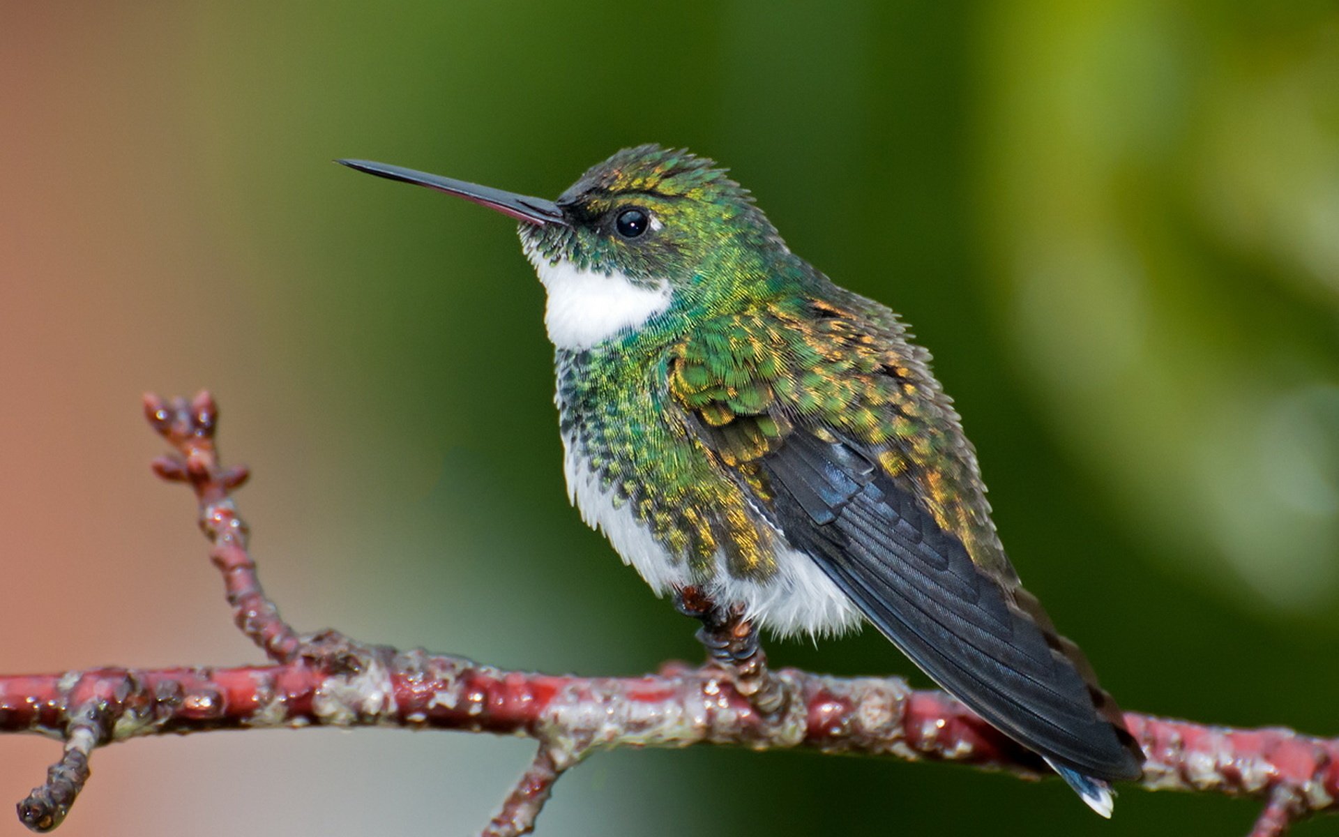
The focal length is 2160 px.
From where this photo was taken, how far away is the hummingbird at column 787, row 446? Roughly is fine.
0.20 m
Taking depth into account, what's the distance between the hummingbird at column 787, row 446 and point column 482, row 27? Roughly is fine.
0.10 m
Can you tell how far point column 1259, row 475 is from the camera? Roughly is fine.
0.21 m
How far would I have to move to get from point column 490, row 365 to point column 1297, row 288 in a straight line? Roughly is fine.
0.11 m
Distance from camera to point column 490, row 365: does it exceed 0.65 m? Return a boolean.
false
What's the camera's distance to point column 482, row 27? Roughly is fine.
0.28 m
